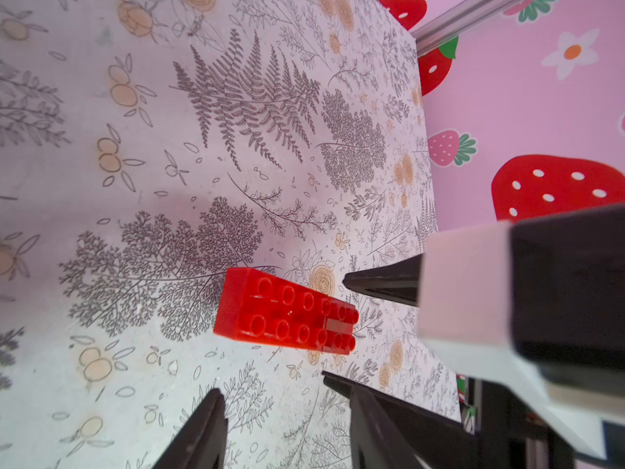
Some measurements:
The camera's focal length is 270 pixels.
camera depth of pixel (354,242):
31 centimetres
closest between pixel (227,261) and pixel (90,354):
Pixel (90,354)
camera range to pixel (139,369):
14 centimetres
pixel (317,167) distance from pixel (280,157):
5 centimetres
